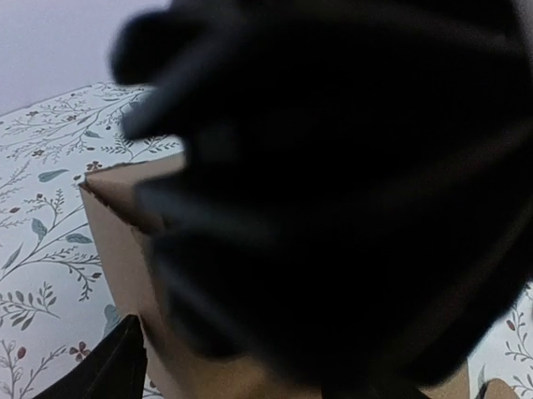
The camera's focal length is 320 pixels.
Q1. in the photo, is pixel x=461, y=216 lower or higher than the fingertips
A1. Higher

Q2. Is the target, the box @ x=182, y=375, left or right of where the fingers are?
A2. Left

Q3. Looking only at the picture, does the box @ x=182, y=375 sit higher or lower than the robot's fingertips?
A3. Lower

